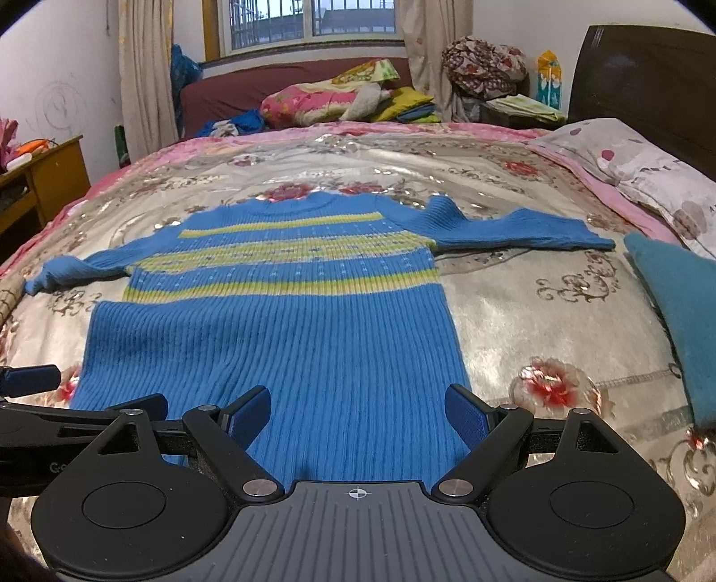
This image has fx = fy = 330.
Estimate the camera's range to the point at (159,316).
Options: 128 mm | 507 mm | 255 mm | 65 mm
255 mm

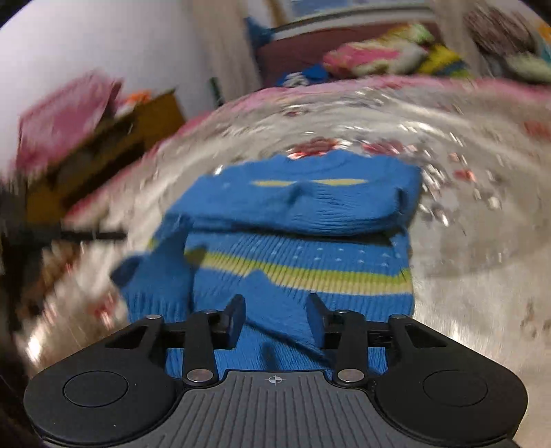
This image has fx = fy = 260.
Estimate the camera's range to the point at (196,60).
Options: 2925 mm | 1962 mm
1962 mm

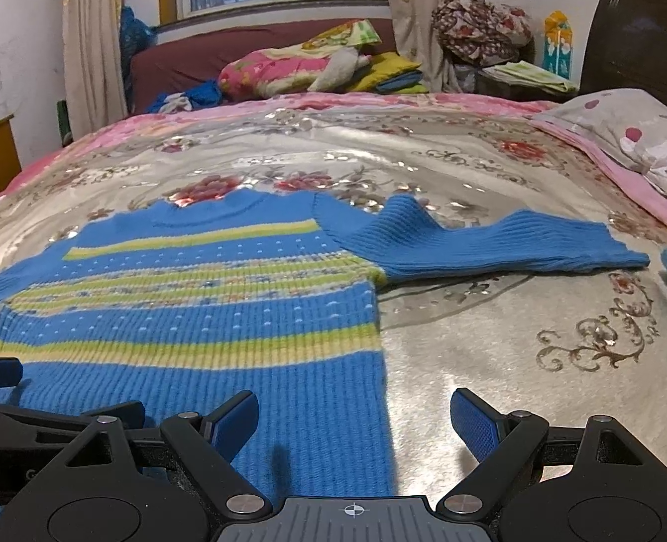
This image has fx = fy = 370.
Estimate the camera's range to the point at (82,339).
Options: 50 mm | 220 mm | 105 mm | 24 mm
220 mm

